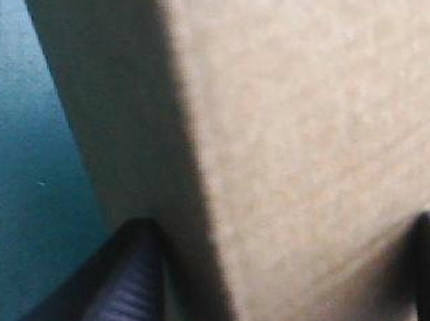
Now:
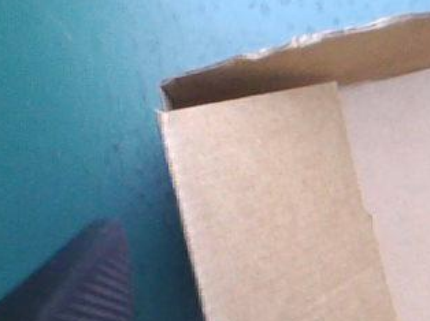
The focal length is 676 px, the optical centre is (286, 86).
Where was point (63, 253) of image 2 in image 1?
on the gripper
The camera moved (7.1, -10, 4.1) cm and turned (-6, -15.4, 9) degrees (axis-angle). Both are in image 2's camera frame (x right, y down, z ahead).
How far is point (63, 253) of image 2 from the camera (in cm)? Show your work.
Same point in image 1: it moves with the camera, so can't triangulate
Depth by eye ≈ 10.2 cm
